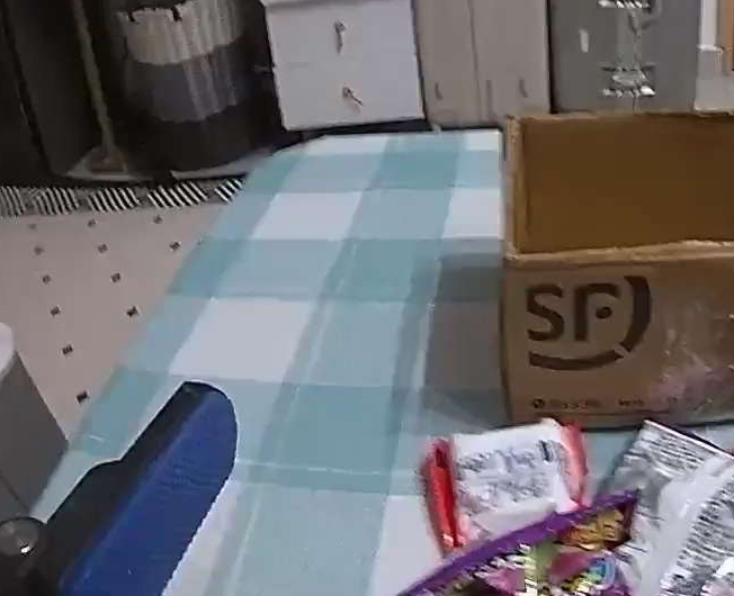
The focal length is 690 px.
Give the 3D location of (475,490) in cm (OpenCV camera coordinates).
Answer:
(5.1, 9.8, 33.8)

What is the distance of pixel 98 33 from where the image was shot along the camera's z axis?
2.095m

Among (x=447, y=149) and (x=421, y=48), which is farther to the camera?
(x=421, y=48)

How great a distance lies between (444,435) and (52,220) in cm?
196.2

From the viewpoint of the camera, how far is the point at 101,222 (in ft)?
6.481

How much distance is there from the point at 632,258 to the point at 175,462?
27.2 centimetres

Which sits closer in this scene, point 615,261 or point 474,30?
point 615,261

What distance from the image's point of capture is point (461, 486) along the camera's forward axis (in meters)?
0.349

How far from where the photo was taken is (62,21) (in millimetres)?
2097

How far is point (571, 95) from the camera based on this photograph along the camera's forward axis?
173.7cm

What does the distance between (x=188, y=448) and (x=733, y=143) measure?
0.453 metres

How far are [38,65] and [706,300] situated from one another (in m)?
2.329

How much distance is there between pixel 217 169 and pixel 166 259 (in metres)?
0.493

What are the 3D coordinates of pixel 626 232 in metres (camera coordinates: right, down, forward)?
(0.191, -0.047, 0.488)

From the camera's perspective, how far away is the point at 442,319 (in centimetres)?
50.6

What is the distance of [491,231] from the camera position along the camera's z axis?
59.5cm

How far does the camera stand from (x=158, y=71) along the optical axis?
77.31 inches

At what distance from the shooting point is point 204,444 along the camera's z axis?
0.359 ft

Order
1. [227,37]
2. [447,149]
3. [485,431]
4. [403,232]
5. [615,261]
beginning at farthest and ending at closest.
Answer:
[227,37], [447,149], [403,232], [485,431], [615,261]

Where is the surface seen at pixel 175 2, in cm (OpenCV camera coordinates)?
(-60.6, -83.9, 188.5)

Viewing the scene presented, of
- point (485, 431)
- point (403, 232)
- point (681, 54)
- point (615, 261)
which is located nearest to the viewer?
point (615, 261)

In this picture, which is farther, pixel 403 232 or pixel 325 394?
pixel 403 232

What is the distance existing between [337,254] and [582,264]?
305 mm
